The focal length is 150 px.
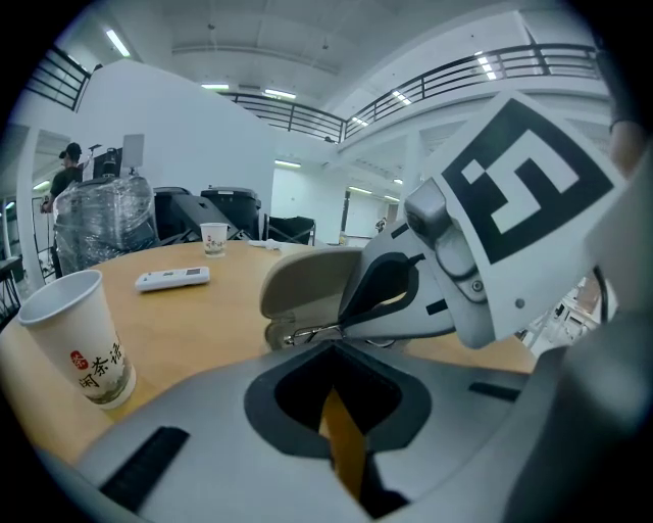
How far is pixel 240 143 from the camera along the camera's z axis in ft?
5.102

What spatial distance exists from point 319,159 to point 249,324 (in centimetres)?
418.0

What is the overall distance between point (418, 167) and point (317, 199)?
3.288 metres

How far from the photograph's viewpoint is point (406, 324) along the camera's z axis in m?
0.095

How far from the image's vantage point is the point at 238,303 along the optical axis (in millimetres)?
197

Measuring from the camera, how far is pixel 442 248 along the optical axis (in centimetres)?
7.6

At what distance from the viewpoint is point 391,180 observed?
4.146 m

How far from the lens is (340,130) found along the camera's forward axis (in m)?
3.289

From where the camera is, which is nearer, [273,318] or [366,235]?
[273,318]

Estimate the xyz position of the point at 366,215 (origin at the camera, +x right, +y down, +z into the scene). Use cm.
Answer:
(128.3, -159.6, 505.3)

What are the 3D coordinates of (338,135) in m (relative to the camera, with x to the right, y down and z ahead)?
(0.242, -3.361, 3.423)

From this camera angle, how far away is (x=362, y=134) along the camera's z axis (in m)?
2.469

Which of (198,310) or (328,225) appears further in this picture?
(328,225)

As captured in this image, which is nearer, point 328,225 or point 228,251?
point 228,251

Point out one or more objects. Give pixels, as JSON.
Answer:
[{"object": "glasses", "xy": [312, 332]}]

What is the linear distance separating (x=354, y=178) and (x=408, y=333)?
5442 mm

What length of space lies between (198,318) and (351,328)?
0.598 feet

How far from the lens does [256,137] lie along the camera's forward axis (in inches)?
64.10
